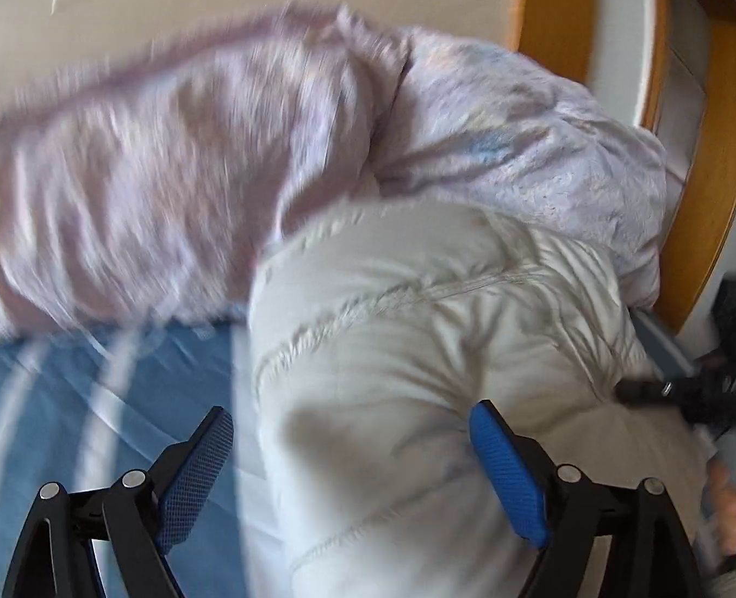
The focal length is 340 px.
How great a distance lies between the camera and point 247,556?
0.147m

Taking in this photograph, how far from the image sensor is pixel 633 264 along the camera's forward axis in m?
0.397

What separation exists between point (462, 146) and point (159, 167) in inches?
11.93

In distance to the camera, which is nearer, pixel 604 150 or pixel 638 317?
pixel 604 150

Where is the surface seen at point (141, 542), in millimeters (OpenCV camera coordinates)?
(-44, 47, 41)

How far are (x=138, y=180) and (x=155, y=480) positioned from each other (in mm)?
265

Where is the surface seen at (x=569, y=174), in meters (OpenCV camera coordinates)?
(0.250, -0.157, 0.341)

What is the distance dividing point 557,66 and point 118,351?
697mm

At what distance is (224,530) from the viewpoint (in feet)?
0.516

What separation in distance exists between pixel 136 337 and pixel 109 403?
8.2cm

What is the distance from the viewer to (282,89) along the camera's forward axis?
0.261 meters

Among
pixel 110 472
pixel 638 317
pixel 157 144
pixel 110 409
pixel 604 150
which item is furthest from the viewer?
pixel 638 317

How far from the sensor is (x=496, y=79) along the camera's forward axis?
29.7 cm

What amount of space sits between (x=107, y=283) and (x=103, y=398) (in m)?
0.104

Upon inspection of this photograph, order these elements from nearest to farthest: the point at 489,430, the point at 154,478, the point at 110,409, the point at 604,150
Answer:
1. the point at 154,478
2. the point at 489,430
3. the point at 110,409
4. the point at 604,150

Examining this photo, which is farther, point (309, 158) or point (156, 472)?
point (309, 158)

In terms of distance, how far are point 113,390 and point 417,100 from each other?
1.348 ft

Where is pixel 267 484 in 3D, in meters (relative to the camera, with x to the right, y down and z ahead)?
(-0.066, 0.123, 0.191)

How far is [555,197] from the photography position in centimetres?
34.8

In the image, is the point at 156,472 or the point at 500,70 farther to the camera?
the point at 500,70

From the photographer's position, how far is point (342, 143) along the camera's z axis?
28.2 centimetres

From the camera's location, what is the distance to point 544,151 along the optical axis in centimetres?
33.1

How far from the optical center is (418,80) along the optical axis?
0.305m
